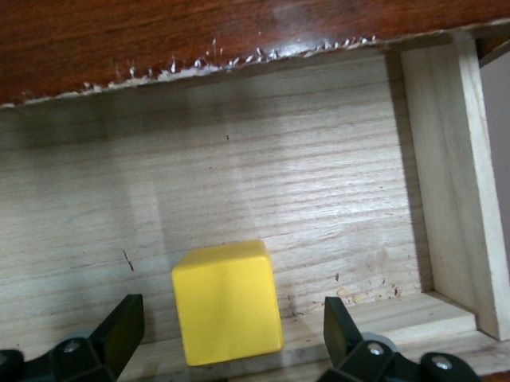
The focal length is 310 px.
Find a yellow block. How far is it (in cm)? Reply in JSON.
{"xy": [224, 282], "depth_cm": 15.2}
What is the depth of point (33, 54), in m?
0.110
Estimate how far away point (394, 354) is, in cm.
10.2
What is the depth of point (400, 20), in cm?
11.6
